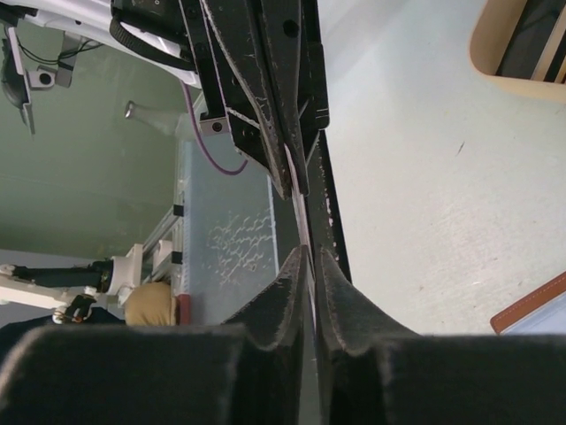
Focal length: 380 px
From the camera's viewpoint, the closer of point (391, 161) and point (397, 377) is point (397, 377).
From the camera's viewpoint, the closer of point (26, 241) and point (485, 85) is point (485, 85).
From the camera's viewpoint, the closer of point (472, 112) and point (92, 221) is point (472, 112).
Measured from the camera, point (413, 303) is 14 inches away.
